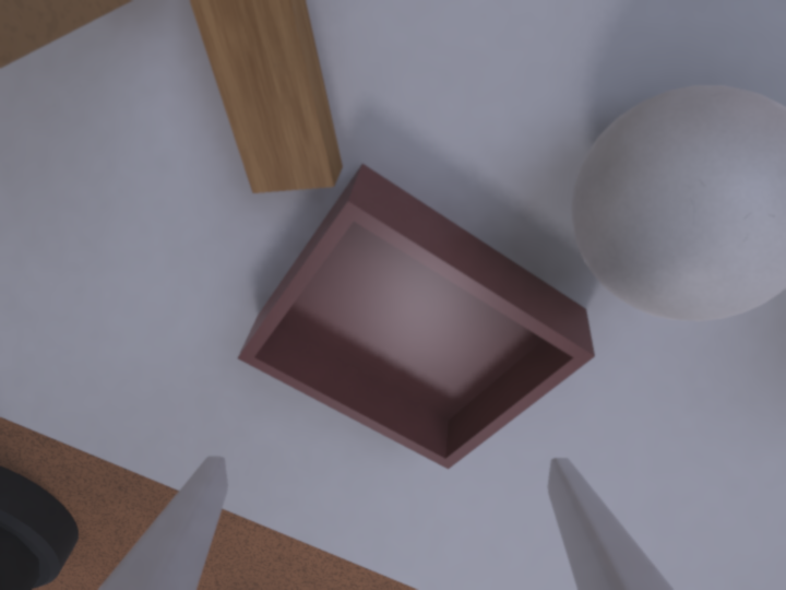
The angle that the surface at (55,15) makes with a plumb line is 0°.
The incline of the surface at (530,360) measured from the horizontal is 89°.
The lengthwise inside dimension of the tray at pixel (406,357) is 72 millimeters.
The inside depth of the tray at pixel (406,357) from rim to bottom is 17 millimeters.
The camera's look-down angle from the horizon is 51°.
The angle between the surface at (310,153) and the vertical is 90°.
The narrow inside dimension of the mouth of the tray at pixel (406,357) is 60 millimeters.
